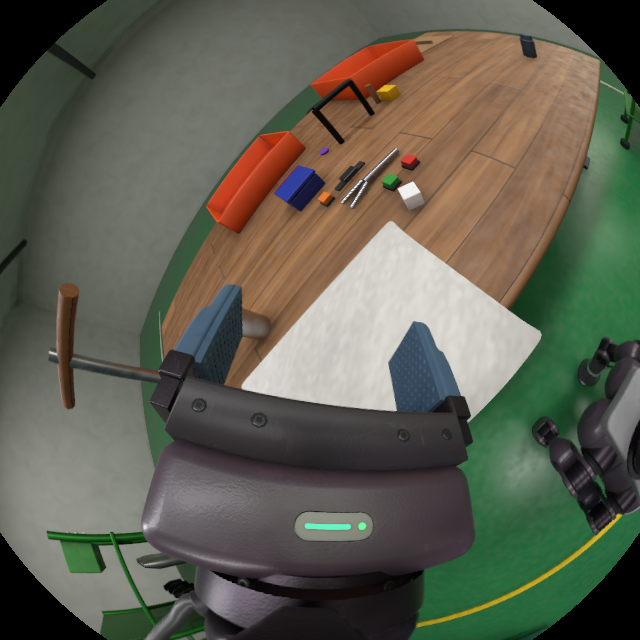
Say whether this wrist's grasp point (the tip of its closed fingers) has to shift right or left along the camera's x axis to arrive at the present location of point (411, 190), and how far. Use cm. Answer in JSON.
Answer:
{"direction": "right", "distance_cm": 18.4}

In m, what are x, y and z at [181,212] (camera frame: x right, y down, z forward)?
(-3.060, -2.375, 4.097)

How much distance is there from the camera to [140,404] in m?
3.907

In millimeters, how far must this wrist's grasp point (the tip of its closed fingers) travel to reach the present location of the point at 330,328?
320

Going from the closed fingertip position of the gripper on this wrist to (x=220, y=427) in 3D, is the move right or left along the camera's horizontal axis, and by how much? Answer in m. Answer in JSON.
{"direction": "left", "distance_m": 0.029}

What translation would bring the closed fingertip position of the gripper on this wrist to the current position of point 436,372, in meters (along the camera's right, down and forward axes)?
(0.051, 0.019, -0.036)

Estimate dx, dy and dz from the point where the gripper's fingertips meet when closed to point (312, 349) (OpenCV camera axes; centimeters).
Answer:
(-1.7, 5.4, 32.7)

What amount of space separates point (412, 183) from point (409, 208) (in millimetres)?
56

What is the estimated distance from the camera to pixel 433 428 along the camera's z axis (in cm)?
6.5

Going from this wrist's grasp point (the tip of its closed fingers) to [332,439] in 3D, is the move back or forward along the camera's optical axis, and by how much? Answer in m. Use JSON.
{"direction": "back", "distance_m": 0.074}

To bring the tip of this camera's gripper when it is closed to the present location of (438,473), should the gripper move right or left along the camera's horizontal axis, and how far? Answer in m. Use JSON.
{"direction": "right", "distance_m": 0.033}

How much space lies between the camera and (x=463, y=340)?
30.9 cm

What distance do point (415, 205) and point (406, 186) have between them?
1.77 inches

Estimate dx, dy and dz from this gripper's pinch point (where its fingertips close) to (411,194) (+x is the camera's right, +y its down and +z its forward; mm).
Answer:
(182, -258, 263)

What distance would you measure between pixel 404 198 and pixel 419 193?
3.4 cm

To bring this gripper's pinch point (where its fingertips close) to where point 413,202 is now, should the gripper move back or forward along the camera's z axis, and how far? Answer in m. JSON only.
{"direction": "forward", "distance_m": 0.279}

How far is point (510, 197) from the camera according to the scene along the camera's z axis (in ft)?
0.983

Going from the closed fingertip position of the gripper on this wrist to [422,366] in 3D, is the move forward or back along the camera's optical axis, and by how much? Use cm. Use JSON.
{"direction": "back", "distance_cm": 2.6}

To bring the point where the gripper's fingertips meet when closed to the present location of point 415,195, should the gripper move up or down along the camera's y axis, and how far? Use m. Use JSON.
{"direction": "up", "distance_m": 0.256}

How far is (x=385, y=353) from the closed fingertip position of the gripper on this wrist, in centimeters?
26.8
